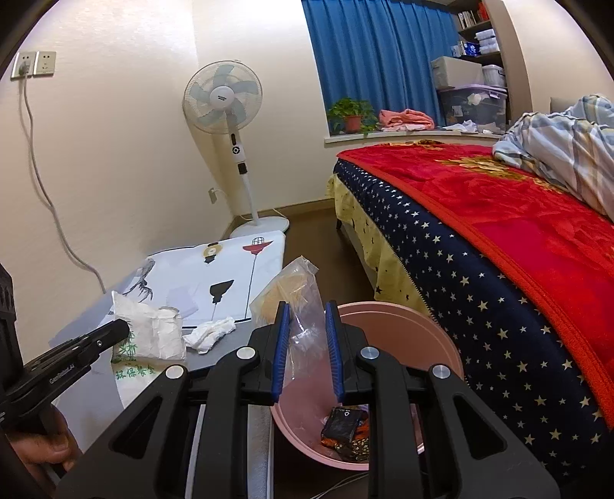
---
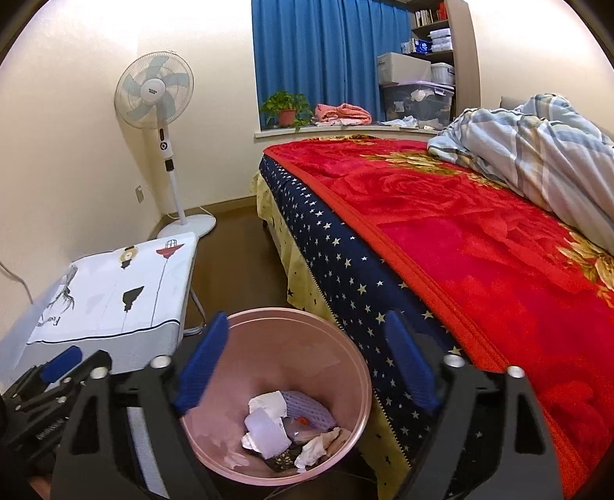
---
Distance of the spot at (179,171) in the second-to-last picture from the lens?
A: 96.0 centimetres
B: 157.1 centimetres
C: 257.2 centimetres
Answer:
A
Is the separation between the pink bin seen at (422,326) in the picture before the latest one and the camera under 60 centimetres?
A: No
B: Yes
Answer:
B
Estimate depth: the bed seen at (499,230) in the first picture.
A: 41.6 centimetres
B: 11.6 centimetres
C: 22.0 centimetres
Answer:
C
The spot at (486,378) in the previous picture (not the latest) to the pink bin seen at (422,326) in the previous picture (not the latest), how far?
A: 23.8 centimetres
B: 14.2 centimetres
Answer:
B
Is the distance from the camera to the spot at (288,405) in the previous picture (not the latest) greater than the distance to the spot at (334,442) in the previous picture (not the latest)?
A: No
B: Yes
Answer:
A
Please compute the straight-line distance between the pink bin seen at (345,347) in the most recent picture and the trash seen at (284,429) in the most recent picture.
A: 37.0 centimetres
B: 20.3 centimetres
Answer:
B
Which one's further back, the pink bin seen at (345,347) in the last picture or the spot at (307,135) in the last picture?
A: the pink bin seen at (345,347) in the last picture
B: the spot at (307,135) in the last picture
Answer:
B
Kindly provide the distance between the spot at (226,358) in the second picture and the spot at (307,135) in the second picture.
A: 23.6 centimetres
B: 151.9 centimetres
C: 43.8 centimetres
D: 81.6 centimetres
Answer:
B
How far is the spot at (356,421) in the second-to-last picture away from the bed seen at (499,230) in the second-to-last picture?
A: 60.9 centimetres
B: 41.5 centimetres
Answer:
B
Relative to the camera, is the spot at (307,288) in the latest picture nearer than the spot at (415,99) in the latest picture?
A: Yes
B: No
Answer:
A
